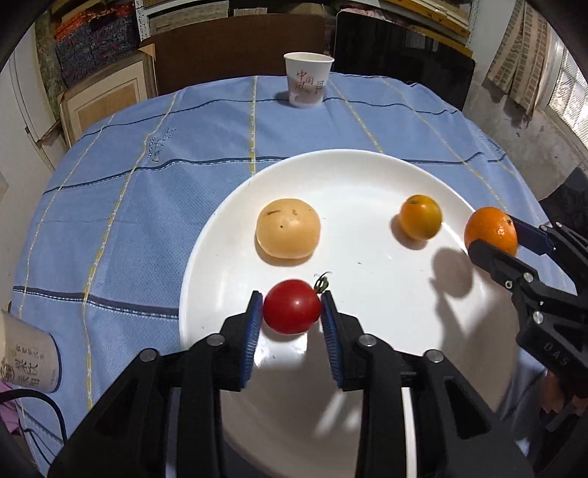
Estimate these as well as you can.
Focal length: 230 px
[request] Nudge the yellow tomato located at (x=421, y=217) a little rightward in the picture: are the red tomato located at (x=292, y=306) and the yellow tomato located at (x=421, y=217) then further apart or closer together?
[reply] Further apart.
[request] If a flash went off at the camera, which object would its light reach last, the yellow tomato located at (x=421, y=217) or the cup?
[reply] The cup.
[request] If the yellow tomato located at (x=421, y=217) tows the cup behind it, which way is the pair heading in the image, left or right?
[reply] Right.
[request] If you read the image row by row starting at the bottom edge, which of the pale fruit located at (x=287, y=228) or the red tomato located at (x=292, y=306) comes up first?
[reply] The red tomato.
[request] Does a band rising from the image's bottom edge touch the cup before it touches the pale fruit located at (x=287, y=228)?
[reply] No.
